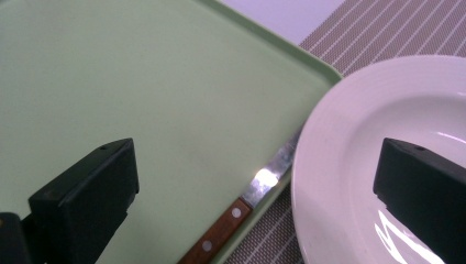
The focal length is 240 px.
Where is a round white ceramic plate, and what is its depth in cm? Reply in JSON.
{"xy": [398, 101], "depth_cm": 17.0}
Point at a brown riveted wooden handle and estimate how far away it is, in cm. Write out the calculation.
Pixel: (208, 245)
Opposite edges: (209, 230), (224, 244)
Size in pixels = √((224 − 209)² + (244 − 230)²) = 21 px
True size ≈ 1.3 cm
Depth = focal length × true size / size in pixels = 240 × 1.3 / 21 = 14.9 cm
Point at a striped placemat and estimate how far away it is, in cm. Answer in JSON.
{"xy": [373, 31], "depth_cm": 23.5}
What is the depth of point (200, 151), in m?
0.19
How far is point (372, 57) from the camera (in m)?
0.22
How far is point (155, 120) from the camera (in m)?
0.20
